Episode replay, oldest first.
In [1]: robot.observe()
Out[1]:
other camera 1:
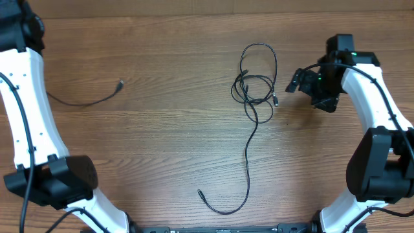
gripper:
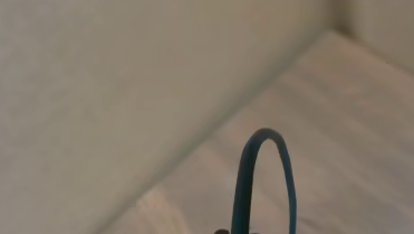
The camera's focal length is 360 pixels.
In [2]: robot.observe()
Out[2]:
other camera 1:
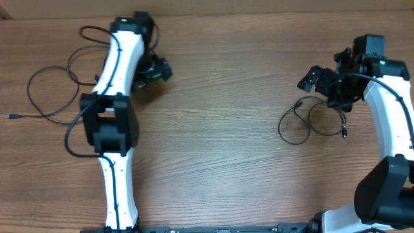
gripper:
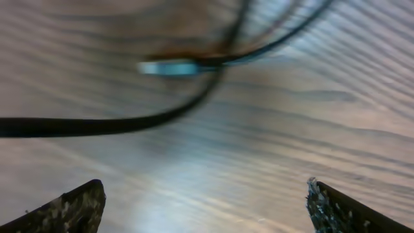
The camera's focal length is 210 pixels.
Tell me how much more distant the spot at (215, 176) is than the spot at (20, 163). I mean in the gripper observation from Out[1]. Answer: About 4.1 inches.
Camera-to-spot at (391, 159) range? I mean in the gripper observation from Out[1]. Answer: About 17.4 inches.
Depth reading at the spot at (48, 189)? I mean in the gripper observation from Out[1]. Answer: About 18.1 inches.
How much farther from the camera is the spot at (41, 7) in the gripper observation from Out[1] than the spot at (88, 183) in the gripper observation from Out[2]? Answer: 10.2 inches.
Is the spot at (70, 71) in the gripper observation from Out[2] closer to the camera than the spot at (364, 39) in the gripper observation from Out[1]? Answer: Yes.
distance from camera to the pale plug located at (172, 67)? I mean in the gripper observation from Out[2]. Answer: About 4.6 inches.
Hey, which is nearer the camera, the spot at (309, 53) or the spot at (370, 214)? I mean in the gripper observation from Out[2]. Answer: The spot at (370, 214).
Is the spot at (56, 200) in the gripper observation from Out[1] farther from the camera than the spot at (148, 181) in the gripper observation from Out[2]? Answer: Yes.
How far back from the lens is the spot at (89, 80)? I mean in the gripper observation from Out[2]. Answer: About 5.0 inches.
